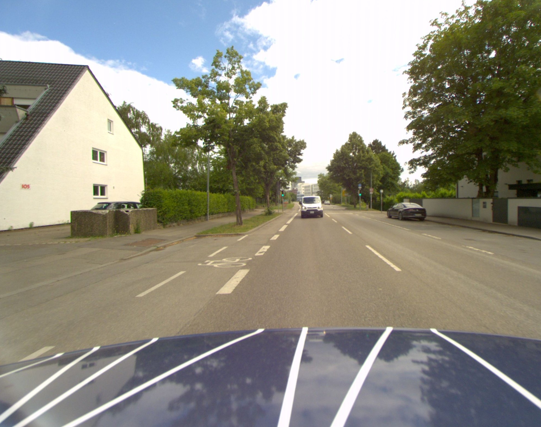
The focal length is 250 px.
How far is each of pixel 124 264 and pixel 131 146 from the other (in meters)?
21.4

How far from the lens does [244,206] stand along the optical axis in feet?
99.4

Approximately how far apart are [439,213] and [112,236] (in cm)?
2329

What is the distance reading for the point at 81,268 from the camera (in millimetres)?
7607

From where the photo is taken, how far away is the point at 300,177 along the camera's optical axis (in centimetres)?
5780

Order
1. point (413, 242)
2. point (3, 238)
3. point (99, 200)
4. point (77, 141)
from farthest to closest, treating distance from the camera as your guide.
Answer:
point (99, 200)
point (77, 141)
point (3, 238)
point (413, 242)

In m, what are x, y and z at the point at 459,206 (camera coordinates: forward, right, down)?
(17.25, 14.57, -0.52)

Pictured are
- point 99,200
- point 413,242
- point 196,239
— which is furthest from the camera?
point 99,200

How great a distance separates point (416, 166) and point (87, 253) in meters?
19.5

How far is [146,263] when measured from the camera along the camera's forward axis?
26.3 ft

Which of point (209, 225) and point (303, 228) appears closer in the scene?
point (303, 228)

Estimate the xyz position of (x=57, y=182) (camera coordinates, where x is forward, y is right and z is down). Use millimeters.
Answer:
(17762, -13141, -1990)

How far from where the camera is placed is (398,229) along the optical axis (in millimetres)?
13440

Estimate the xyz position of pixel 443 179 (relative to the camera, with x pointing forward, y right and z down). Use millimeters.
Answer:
(16493, 12658, -2447)

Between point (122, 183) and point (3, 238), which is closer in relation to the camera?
point (3, 238)

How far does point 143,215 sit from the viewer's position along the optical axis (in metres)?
12.7

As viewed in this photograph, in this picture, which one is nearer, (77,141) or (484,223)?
(484,223)

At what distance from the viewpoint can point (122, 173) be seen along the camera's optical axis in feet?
80.3

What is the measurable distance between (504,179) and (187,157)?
3547cm

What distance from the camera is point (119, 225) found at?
11.9 metres

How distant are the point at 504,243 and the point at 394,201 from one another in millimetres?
35506

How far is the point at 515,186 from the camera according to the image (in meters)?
14.9

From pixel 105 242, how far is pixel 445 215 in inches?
899
